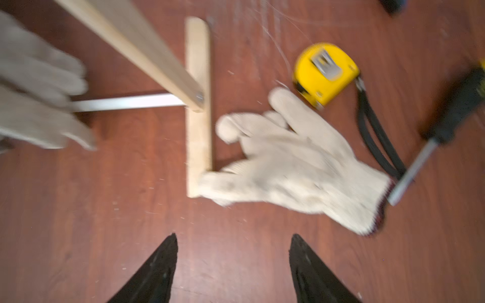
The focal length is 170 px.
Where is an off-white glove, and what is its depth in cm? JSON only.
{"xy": [39, 70], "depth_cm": 19.8}
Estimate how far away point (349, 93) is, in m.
0.202
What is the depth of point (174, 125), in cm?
22.5
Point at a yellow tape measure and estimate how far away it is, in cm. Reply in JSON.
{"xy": [325, 68], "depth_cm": 18.6}
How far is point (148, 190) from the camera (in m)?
0.221
